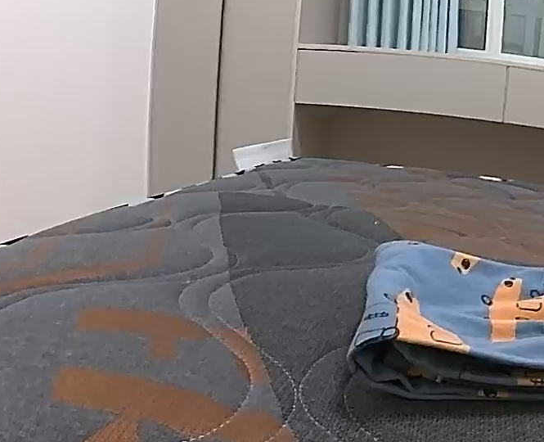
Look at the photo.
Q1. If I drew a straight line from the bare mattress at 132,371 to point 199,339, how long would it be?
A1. 0.2 feet

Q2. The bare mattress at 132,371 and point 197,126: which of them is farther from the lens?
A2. Point 197,126

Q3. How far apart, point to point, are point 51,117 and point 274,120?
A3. 2.4 feet

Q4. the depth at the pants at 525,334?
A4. 1.1 feet

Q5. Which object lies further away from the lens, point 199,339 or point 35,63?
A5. Point 35,63

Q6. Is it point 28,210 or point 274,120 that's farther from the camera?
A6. Point 274,120

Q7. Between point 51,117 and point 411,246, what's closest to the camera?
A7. Point 411,246

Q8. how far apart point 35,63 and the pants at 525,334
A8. 5.3 feet

